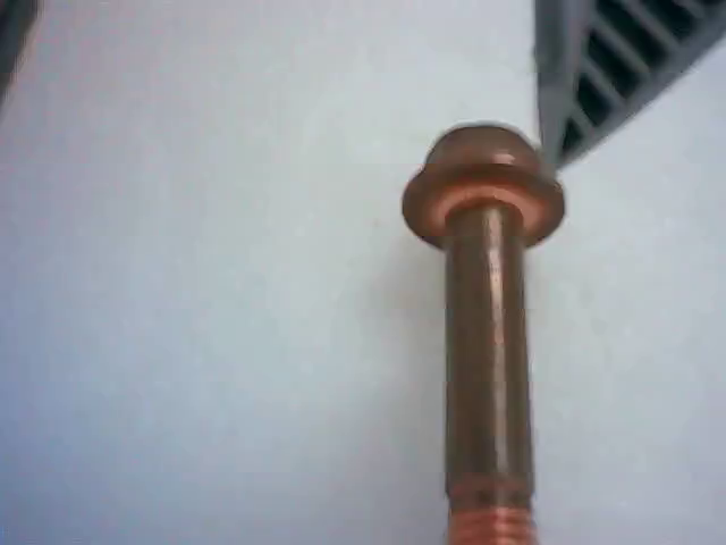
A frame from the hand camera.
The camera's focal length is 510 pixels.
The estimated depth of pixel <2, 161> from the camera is 17.0 centimetres.
